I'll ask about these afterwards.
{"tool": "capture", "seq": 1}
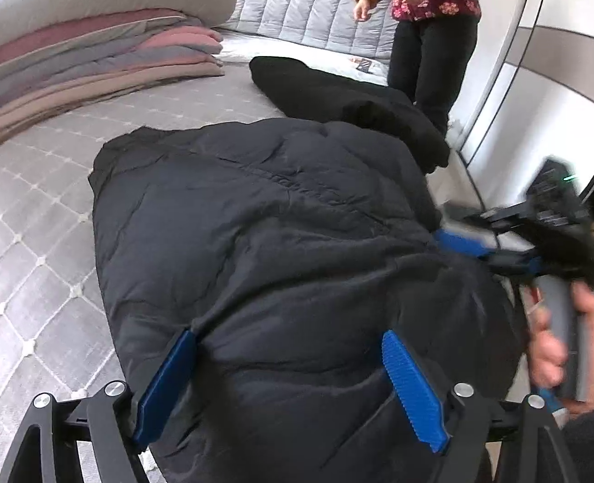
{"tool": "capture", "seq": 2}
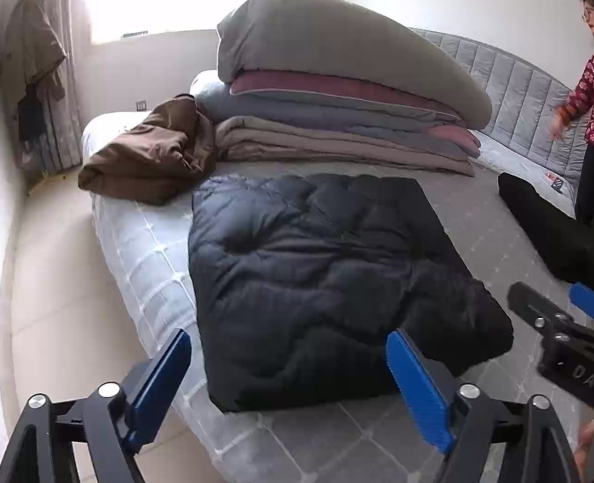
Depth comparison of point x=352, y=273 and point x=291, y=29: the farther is point x=291, y=29.
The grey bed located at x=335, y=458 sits 0.195 metres from the camera.
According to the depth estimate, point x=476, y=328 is 0.203 metres from the camera.
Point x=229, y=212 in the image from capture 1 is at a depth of 0.154 metres.
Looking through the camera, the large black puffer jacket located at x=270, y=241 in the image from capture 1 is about 0.144 metres away.
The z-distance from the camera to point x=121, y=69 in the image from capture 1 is 0.454 metres.
